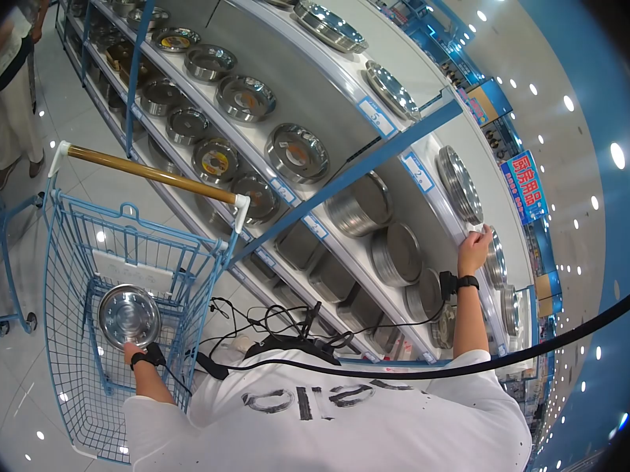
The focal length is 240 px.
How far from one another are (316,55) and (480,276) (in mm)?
712

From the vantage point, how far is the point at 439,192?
50.7 cm

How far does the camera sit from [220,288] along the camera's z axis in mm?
1325

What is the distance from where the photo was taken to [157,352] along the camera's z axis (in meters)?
0.466

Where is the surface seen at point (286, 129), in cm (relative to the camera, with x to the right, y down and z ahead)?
(-8.6, -33.6, 70.5)

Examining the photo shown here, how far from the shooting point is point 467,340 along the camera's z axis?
0.379m

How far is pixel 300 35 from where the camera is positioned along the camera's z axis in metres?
0.402

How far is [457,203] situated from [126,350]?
94.6cm

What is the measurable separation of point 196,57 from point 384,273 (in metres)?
1.007

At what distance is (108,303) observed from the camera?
20.45 inches

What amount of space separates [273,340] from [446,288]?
40.9cm

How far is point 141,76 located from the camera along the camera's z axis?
0.755 m

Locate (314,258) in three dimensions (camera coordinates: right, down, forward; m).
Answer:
(-0.002, 0.106, 1.115)

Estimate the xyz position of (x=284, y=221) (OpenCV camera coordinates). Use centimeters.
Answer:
(-10.4, -5.1, 82.3)

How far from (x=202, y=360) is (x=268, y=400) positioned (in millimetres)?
372

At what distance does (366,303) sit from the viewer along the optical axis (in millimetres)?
1146

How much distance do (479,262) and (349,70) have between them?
538 mm

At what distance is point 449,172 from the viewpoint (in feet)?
1.637
